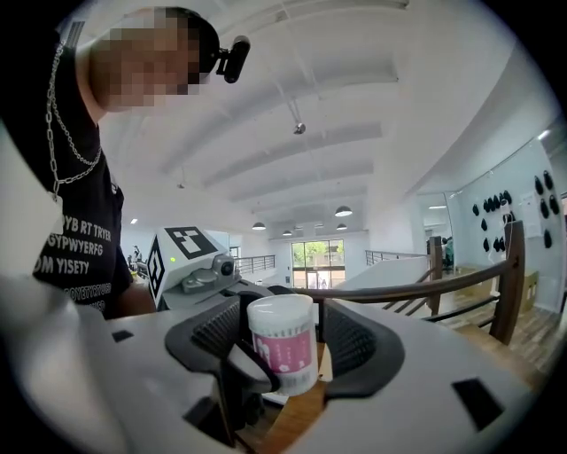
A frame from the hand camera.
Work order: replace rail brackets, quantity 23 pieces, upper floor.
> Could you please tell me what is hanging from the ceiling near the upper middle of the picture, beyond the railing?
They are dome-shaped pendant lamps.
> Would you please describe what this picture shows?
A wide-angle view shows a gripper around a small white tub with a pink label, with a person in a black printed shirt at the left and a bright white hall with a curved ceiling behind.
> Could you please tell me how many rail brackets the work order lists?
The work order lists 23 pieces.
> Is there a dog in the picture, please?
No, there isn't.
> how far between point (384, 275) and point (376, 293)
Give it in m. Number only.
1.60
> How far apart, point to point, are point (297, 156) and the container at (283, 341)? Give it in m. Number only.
3.77
